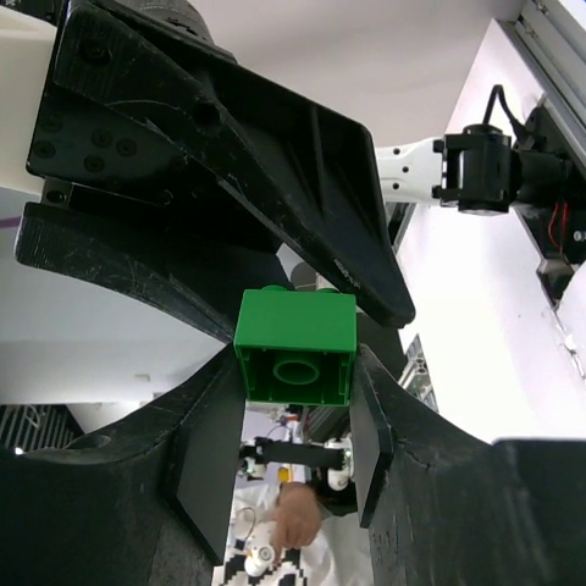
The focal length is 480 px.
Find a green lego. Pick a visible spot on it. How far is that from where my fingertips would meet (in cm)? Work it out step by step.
Where the fingertips would meet: pixel (298, 351), depth ≈ 14.9 cm
Green lego: pixel (297, 336), depth ≈ 12.3 cm
Forward = object depth − fingertip depth = 12.3 − 14.9 = -2.6 cm
Right of the fingertips ≈ 0.1 cm
Down from the fingertips ≈ -0.7 cm
Straight-line distance = √(forward² + right² + down²) = √((-2.6)² + 0.1² + (-0.7)²) = 2.7 cm
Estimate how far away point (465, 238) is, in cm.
76.1
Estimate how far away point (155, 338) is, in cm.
274.2
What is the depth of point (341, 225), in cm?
14.5
